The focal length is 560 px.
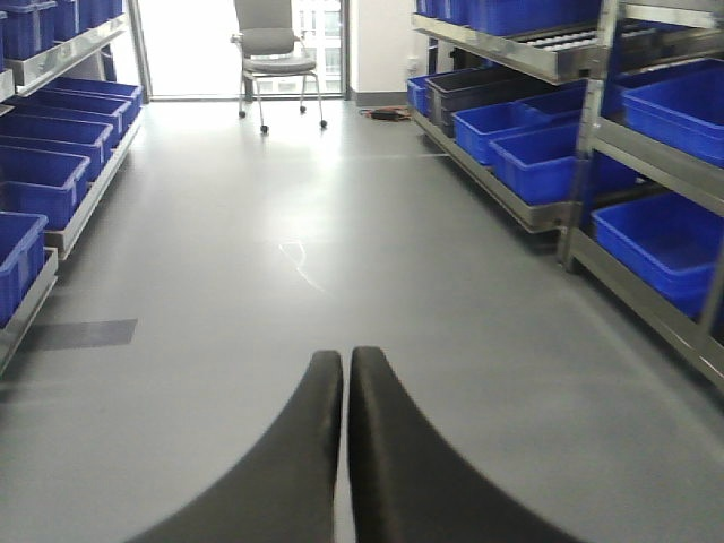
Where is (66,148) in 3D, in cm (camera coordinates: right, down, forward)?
(-115.4, -40.2, 229.9)

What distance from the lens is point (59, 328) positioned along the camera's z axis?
1.796 metres

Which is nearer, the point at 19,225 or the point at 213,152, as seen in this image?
the point at 19,225

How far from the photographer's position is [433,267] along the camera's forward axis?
6.882ft

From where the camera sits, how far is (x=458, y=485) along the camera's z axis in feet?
0.239

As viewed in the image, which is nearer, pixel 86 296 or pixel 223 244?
pixel 86 296

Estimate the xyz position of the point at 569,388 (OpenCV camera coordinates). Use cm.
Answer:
(58.1, 37.3, 146.7)

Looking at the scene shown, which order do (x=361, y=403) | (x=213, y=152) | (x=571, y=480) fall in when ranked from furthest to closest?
(x=213, y=152) → (x=571, y=480) → (x=361, y=403)

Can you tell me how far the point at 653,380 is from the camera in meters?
1.478

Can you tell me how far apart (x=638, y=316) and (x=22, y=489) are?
1.709 meters

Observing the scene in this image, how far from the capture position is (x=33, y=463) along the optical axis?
1.314 metres

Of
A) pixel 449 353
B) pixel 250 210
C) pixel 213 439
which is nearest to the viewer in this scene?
pixel 213 439

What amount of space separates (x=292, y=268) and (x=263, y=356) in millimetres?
516

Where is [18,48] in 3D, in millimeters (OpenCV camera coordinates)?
(-998, -603, 1699)

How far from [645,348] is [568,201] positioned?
624 millimetres

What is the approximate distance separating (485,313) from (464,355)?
9.56 inches

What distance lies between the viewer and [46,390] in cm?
153.6

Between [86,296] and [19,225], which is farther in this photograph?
[86,296]

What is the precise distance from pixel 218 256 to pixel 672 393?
1.578 metres

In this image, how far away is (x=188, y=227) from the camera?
2.445 m

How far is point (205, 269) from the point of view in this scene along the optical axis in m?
2.106

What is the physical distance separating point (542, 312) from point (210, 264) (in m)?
1.211

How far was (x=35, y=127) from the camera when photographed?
2552mm
